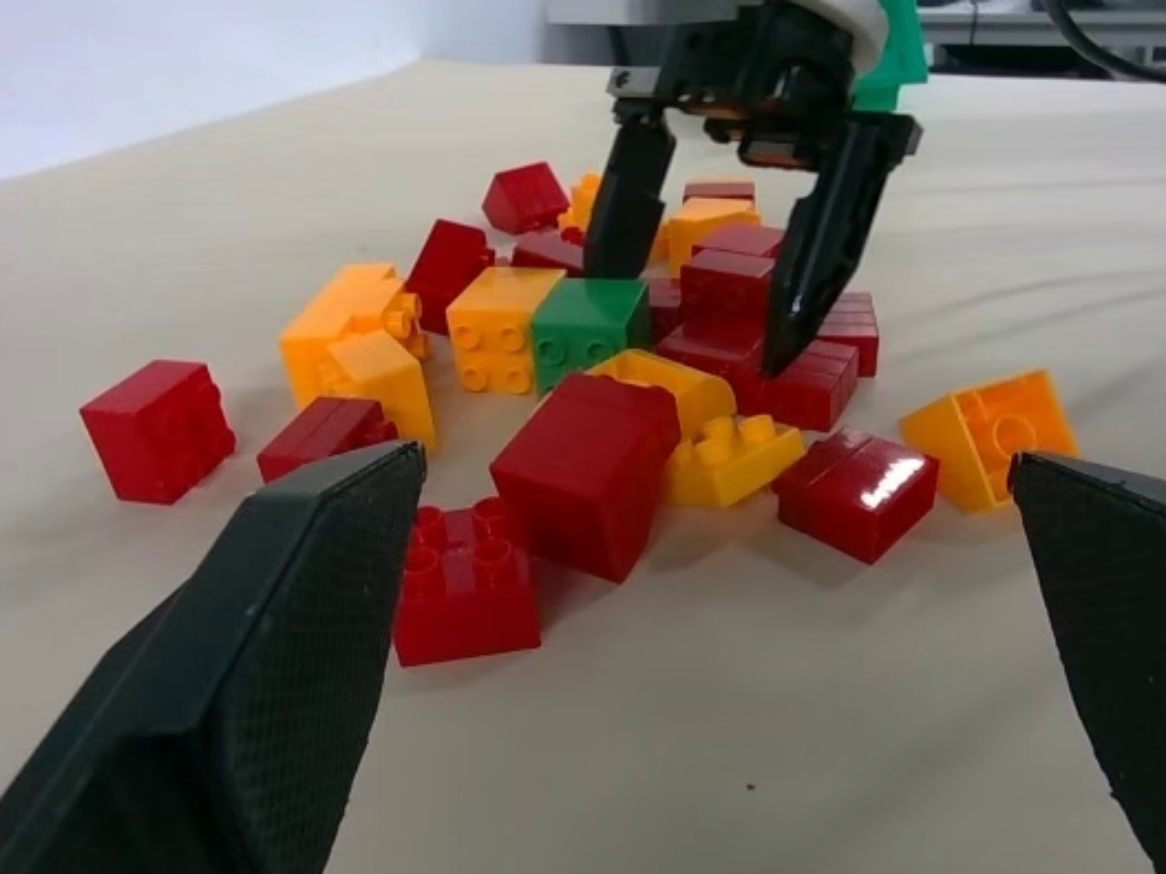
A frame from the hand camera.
depth of the yellow brick located at (738, 457) (centimetres) = 23.2
the yellow brick located at (738, 457) breadth (centimetres) = 2.3
the yellow brick located at (738, 457) measured length (centimetres) = 3.6
